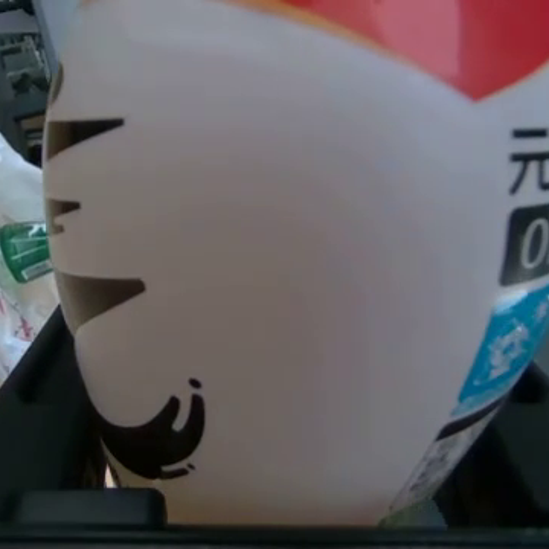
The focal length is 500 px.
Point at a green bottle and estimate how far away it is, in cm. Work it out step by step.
Position in the image: (20, 238)
Edges: (17, 222), (26, 281)
Span in pixels = sqrt((26 - 17)**2 + (281 - 222)**2) = 60 px
Actual span ~ 6.6 cm
Distance from the camera = focal length * actual span / span in pixels = 500 * 6.6 / 60 = 55.0 cm
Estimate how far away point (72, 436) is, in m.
0.08
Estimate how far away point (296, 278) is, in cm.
5.7
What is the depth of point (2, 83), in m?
0.88
